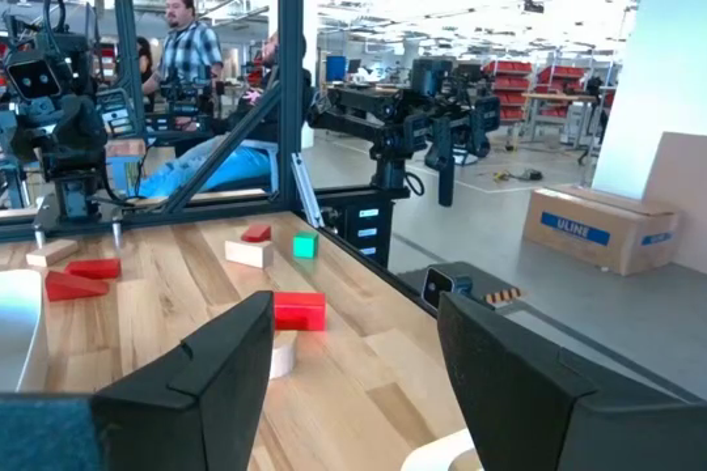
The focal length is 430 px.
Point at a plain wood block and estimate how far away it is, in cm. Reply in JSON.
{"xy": [55, 250], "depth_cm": 59.0}
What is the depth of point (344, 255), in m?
0.636
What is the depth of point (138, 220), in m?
0.713
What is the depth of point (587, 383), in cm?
6.3
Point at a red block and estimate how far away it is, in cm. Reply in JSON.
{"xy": [297, 306], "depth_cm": 44.0}
